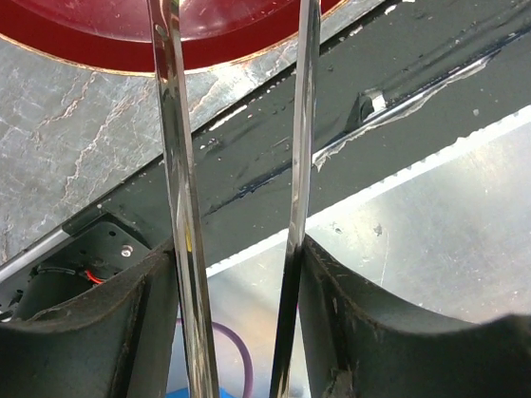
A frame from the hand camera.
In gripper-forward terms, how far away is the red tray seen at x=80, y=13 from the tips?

5.1 in.

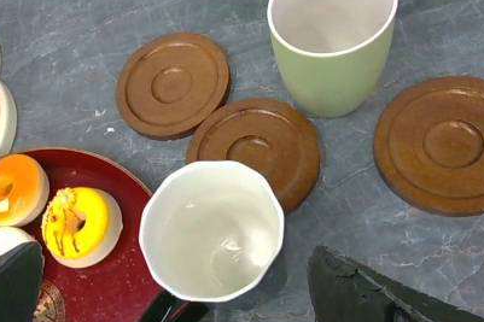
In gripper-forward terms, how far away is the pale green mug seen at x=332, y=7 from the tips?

9.9 in.

